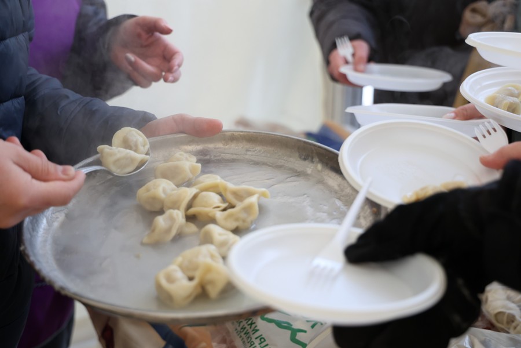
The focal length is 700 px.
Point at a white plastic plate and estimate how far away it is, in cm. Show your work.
Pixel: (340, 296)
Opposite edges: (227, 260), (440, 296)
Span in the image = sqrt((440 - 227)^2 + (296 - 260)^2) = 216 px
Real span ≈ 20.4 cm
Distance from the camera = focal length * real span / span in the image = 700 * 20.4 / 216 = 66.1 cm
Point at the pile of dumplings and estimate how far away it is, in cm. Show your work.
Pixel: (204, 210)
Opposite edges: (187, 304), (196, 159)
Span in the image = sqrt((196 - 187)^2 + (304 - 159)^2) = 145 px
Real span ≈ 18.1 cm
Distance from the camera = focal length * real span / span in the image = 700 * 18.1 / 145 = 87.4 cm
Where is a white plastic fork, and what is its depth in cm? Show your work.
Pixel: (337, 243)
Opposite edges: (321, 277), (370, 177)
Span in the image = sqrt((370 - 321)^2 + (277 - 177)^2) = 111 px
Real span ≈ 10.8 cm
Distance from the camera = focal length * real span / span in the image = 700 * 10.8 / 111 = 68.1 cm
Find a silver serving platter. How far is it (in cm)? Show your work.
Pixel: (120, 223)
Opposite edges: (36, 269), (340, 171)
Span in the image = sqrt((340 - 36)^2 + (269 - 171)^2) = 319 px
Real span ≈ 40.2 cm
Distance from the camera = focal length * real span / span in the image = 700 * 40.2 / 319 = 88.2 cm
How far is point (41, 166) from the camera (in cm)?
77.3
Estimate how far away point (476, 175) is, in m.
0.839
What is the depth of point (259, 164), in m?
1.008
